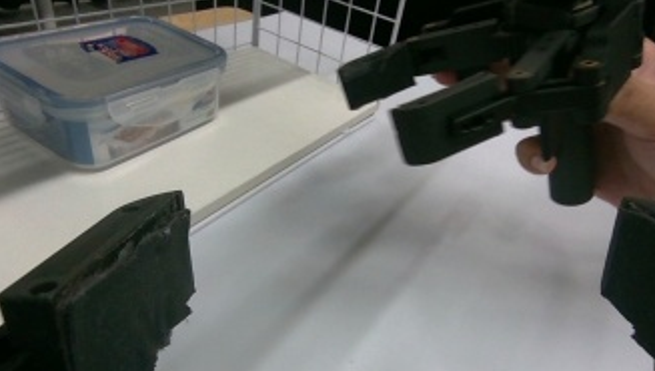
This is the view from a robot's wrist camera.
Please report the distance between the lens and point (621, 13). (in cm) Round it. Somewhere near 17 centimeters.
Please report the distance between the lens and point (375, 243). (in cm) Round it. 28 centimeters.
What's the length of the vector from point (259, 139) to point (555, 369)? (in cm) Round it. Around 24 centimeters, point to point.
